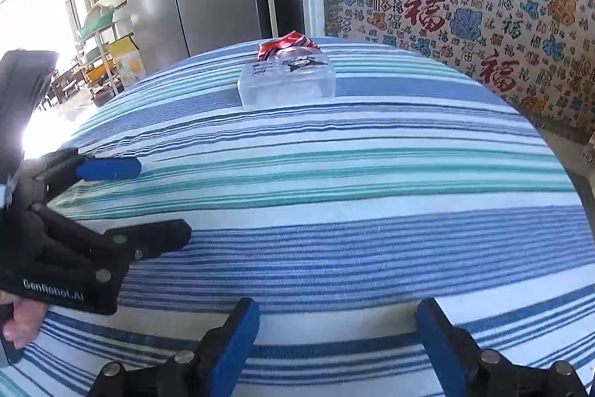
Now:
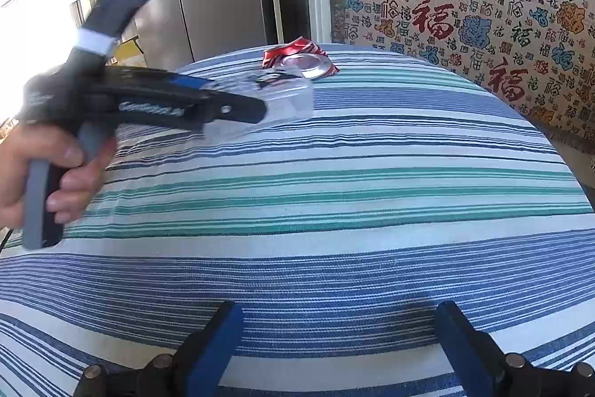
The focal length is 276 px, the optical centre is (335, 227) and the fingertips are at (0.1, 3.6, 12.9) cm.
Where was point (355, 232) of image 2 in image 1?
[342, 204]
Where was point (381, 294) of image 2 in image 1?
[366, 258]
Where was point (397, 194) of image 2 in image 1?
[381, 171]
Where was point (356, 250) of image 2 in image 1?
[343, 219]
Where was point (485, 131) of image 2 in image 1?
[469, 116]
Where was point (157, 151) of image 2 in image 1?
[158, 140]
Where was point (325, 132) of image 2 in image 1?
[316, 118]
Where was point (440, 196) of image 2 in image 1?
[422, 172]
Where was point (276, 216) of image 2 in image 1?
[271, 191]
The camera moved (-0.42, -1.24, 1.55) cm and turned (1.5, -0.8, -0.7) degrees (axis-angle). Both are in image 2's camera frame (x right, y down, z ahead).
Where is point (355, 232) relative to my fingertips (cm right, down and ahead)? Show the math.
In image 1: (342, 204)
Lens distortion: small
Without the rotation = (342, 204) rotated by (-1.5, 0.8, 0.7) degrees = (346, 211)
Shift in y = 211 - 232 = -21 px
Pixels from centre = 211 - 227 = -16 px
Depth = (focal length × move down - pixels from centre × move ahead) / shift = (276 × (-1.24) - (-16) × 1.55) / (-21) = (-342.24 - (-24.8)) / (-21) = -317.44 / (-21) = 15.1 cm
Right of the camera = (x - centre x) × depth / focal length = (355 - 335) × 15.1 / 276 = 1.1 cm
Down from the camera = (y - centre y) × depth / focal length = (232 - 227) × 15.1 / 276 = 0.3 cm
From the fingertips = (right, down, depth) - fingertips = (1.1, 0.3, 15.1) - (0.1, 3.6, 12.9) = (1.0, -3.3, 2.2) cm
Between the fingers? no
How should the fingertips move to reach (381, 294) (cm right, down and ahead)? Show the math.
In image 1: (366, 258)
Lens distortion: too large to triangulate
Estimated depth ≈ 12.7 cm
Right of the camera = (x - centre x) × depth / focal length = (381 - 335) × 12.7 / 276 = 2.1 cm
Down from the camera = (y - centre y) × depth / focal length = (294 - 227) × 12.7 / 276 = 3.1 cm
From the fingertips = (right, down, depth) - fingertips = (2.1, 3.1, 12.7) - (0.1, 3.6, 12.9) = (2.0, -0.5, -0.2) cm
Between the fingers? maybe
